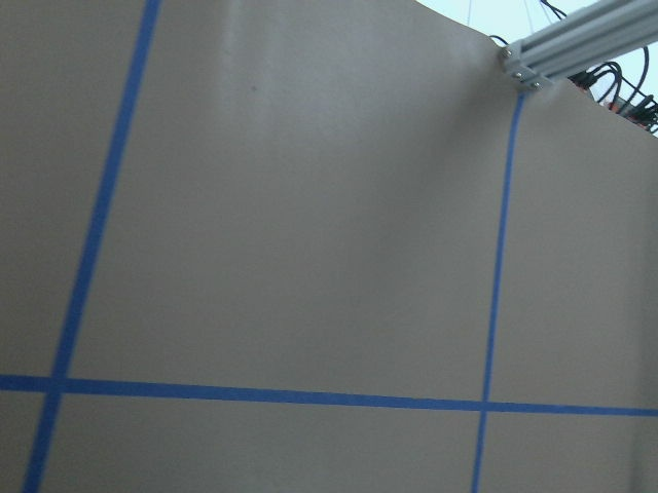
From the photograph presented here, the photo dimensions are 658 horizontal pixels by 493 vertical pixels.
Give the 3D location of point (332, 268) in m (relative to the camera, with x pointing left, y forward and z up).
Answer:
(-0.003, 0.422, -0.018)

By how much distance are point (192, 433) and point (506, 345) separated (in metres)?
0.343

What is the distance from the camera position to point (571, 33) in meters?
0.472

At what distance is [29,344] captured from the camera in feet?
1.008

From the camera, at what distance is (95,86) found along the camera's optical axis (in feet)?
1.094

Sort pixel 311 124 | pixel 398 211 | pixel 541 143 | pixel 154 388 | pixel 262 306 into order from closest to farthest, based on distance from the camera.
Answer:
pixel 154 388
pixel 262 306
pixel 311 124
pixel 398 211
pixel 541 143

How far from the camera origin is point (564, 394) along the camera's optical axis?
1.873 ft

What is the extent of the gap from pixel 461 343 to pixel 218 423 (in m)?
0.258

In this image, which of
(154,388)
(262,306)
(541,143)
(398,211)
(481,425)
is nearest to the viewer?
(154,388)

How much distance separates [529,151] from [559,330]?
216 millimetres

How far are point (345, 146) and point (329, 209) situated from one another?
61mm

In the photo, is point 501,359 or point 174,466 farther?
point 501,359

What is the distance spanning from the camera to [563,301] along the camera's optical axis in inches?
22.75

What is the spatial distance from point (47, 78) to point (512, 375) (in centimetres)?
51.2

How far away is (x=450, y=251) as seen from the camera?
49.1cm

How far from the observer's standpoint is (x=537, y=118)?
567 millimetres

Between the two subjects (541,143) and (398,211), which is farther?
(541,143)

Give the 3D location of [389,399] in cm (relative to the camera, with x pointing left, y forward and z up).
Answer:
(-5.6, 44.5, -14.1)

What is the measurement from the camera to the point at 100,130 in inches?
13.15

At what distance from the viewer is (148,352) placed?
0.343m

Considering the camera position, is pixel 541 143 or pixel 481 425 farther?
pixel 541 143

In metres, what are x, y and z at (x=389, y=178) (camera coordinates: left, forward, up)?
(-0.057, 0.456, 0.067)

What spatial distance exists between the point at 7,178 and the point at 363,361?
0.308 m
